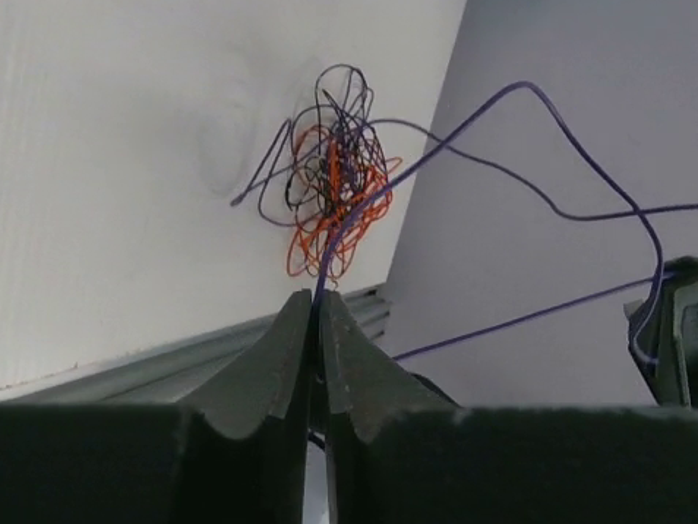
Operator: So how far is pixel (669, 359) from pixel (306, 347)? Report lengths in centimeters. Answer in JSON.
Robot: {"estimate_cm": 18.9}
Operator: Let me check the distance from pixel (476, 268) to pixel (126, 176). Report lengths in centimeters. Answer in JSON.
Robot: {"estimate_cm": 61.7}
Operator: Pixel (476, 268) further away than pixel (306, 347)? Answer in JSON.
Robot: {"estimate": true}
Operator: Next, the distance between pixel (249, 111) and pixel (558, 208). Report lengths in centimeters. Answer in JSON.
Robot: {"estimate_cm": 54.6}
Operator: Can you see whether pixel (558, 208) or pixel (249, 111) is farther from the camera? Answer in JSON.
Robot: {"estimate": "pixel (558, 208)"}
Operator: Pixel (669, 359) is how far from the camera? Report lengths in centimeters. Answer in JSON.
Robot: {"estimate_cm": 23.5}
Operator: Is pixel (126, 176) more distant from the camera than 10 centimetres? Answer in JSON.
Robot: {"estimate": true}
Operator: Find the distance between pixel (186, 338) and the camera. Report lengths in centimeters. Answer in JSON.
Robot: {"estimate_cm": 35.2}
